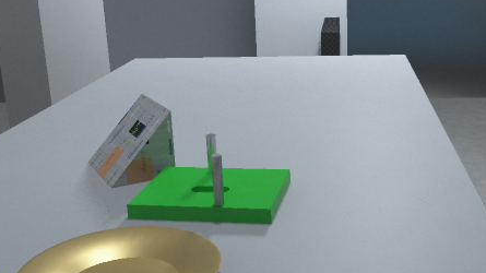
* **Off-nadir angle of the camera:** 74°
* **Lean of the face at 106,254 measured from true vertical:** 66°
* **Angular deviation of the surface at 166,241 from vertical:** 67°
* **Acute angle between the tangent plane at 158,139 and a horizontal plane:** 89°
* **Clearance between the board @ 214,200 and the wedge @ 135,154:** 0.5 cm
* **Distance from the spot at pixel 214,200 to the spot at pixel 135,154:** 16.4 cm
